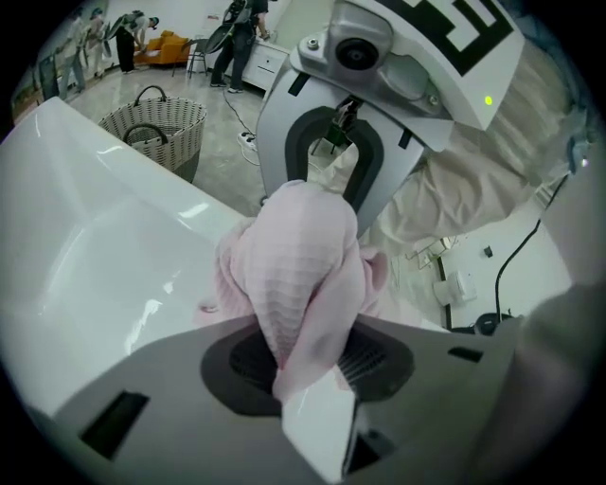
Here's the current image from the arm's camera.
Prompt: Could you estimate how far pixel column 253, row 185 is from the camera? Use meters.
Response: About 0.827 m.

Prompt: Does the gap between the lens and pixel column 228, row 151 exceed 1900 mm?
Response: no

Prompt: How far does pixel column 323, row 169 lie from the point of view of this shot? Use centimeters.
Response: Maybe 131.2 cm.

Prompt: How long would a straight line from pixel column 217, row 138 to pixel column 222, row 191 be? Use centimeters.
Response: About 54.7 cm apart.

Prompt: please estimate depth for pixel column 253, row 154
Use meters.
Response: About 0.932 m from the camera.

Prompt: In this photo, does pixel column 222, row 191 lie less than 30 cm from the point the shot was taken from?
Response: no

